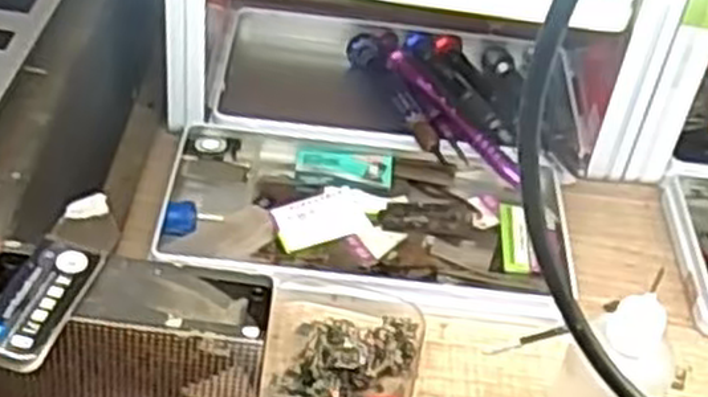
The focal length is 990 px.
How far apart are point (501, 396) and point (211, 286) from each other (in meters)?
0.145

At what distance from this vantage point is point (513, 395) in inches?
15.12

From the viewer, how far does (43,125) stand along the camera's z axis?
0.336 meters

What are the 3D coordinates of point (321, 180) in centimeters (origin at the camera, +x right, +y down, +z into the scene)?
(-1.5, -0.8, 46.0)

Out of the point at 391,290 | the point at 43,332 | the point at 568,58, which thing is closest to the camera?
the point at 43,332

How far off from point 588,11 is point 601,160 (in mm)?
78

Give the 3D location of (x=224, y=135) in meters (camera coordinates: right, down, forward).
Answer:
(-0.061, -0.030, 0.473)

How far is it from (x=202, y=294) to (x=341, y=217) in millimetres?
160

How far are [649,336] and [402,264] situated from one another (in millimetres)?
128

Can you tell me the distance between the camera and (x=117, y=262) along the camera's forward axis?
0.285 meters

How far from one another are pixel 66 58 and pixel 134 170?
0.090 metres

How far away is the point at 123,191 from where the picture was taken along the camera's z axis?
43.4cm

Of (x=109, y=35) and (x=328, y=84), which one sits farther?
(x=328, y=84)

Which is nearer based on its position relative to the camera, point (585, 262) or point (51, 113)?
point (51, 113)

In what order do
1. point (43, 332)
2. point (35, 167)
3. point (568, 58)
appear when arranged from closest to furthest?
point (43, 332) < point (35, 167) < point (568, 58)

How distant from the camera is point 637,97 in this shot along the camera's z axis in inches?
17.75

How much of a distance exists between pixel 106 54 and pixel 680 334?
26.6 centimetres

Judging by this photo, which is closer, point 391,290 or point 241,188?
point 391,290

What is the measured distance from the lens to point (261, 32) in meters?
0.541

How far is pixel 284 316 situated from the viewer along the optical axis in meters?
0.393

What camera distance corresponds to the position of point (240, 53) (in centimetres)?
52.6

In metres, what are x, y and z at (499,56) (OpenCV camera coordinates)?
(0.078, -0.077, 0.541)

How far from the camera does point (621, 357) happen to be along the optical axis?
322 mm
